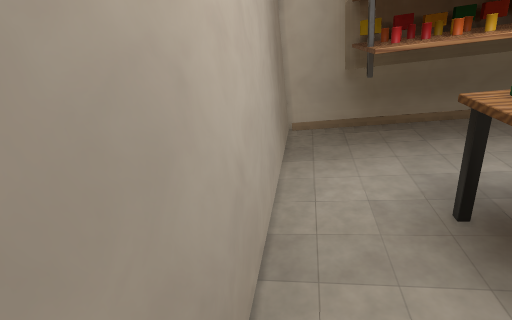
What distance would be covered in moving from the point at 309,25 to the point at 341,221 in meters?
2.31

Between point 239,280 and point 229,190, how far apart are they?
37.0 centimetres

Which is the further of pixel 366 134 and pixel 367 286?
pixel 366 134

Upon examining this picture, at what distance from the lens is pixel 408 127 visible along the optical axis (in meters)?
3.10

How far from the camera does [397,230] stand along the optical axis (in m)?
1.59

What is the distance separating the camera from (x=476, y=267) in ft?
4.25

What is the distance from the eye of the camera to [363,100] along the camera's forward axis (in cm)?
329.6

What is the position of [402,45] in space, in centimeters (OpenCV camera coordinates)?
(96.3, -75.2, 181.7)

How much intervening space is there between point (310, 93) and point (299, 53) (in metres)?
0.48

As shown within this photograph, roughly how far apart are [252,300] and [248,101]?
0.95 meters

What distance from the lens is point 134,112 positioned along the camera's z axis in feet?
1.63

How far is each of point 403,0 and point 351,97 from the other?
1057mm

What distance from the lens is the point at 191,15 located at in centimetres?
76.2

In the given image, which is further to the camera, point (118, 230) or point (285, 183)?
point (285, 183)

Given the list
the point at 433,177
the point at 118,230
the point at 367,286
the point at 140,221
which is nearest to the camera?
the point at 118,230

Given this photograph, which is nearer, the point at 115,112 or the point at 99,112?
the point at 99,112

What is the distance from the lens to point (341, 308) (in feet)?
3.91

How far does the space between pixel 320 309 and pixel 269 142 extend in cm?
112.0

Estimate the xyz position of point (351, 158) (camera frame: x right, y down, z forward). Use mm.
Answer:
(882, -14, 2553)

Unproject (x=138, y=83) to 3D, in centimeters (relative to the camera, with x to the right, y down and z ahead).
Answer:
(-21.8, -14.2, 51.3)

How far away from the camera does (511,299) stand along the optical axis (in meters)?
1.13

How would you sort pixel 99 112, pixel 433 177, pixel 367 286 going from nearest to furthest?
pixel 99 112 < pixel 367 286 < pixel 433 177

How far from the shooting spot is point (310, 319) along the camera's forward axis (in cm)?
116.4
